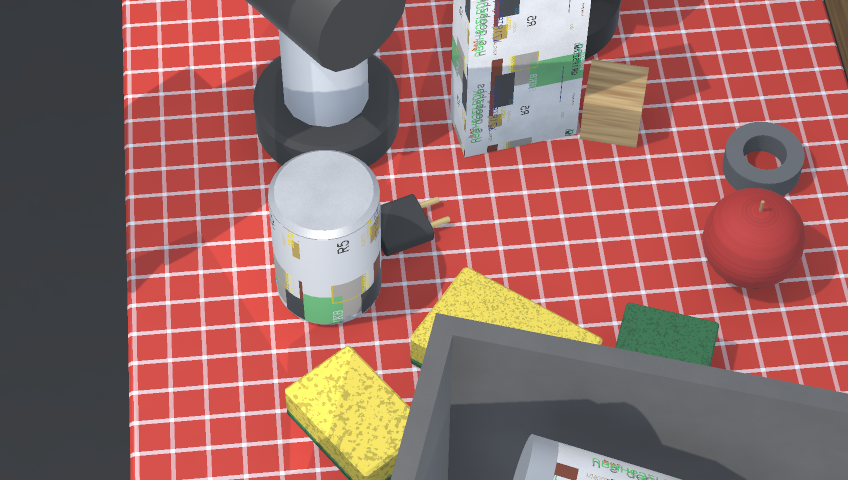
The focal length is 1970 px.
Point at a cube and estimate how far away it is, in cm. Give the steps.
Position in the image: (613, 103)
Edges: (607, 142), (619, 63)
Size in pixels = √((619 − 607)² + (142 − 63)²) = 80 px
True size ≈ 5.9 cm
Depth = focal length × true size / size in pixels = 1970 × 5.9 / 80 = 145.3 cm
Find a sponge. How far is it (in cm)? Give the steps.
Position in the image: (350, 415)
Edges: (321, 450), (389, 386)
Size in pixels = √((389 − 321)² + (450 − 386)²) = 93 px
True size ≈ 6.2 cm
Depth = focal length × true size / size in pixels = 1970 × 6.2 / 93 = 131.3 cm
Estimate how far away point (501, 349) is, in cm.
110.2
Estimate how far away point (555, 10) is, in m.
1.344
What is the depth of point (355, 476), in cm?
127.9
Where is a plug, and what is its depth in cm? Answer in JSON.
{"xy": [406, 224], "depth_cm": 139.8}
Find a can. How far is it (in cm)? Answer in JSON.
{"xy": [326, 236], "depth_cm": 127.8}
